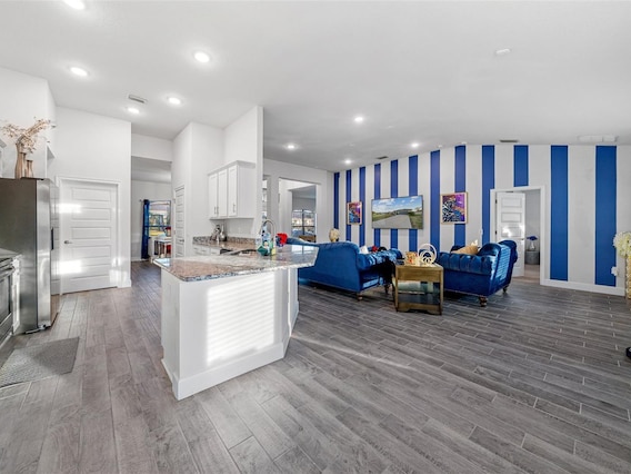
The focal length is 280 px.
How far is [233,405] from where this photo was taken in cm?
179

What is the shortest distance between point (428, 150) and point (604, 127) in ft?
9.95

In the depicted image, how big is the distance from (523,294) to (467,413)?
13.9 feet

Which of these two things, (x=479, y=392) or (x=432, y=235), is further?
(x=432, y=235)

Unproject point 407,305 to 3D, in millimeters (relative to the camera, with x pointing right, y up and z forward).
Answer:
(1229, -927, 3839)

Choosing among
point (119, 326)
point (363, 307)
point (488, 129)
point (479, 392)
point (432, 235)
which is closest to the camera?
point (479, 392)

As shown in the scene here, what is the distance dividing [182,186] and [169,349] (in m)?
4.28

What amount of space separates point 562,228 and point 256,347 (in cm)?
657

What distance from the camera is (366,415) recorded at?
5.78 ft

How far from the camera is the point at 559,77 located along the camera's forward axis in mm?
3313

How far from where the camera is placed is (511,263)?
4.99 metres

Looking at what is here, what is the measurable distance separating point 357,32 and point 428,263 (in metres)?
2.91

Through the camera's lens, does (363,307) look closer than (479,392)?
No

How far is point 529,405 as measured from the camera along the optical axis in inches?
76.0

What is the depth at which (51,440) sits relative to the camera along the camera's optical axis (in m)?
1.43

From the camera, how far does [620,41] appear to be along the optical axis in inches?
105

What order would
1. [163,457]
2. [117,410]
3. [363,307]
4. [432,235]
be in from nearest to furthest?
1. [163,457]
2. [117,410]
3. [363,307]
4. [432,235]

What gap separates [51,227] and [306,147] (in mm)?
4995

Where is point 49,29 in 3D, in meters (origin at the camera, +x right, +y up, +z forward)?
(-2.68, 2.08, 2.62)

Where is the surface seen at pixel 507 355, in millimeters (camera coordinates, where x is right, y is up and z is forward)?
(1749, -1087, 2653)

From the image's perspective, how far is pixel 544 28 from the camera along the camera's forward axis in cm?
256

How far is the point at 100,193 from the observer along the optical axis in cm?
477

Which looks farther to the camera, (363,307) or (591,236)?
(591,236)
